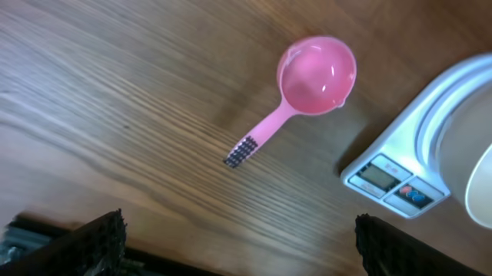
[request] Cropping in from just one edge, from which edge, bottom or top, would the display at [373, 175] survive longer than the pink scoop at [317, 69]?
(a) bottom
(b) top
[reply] (b) top
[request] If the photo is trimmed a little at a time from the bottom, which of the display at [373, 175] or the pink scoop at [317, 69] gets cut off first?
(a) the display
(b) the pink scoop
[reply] (a) the display
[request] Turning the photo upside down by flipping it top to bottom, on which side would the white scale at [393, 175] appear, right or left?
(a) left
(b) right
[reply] (b) right
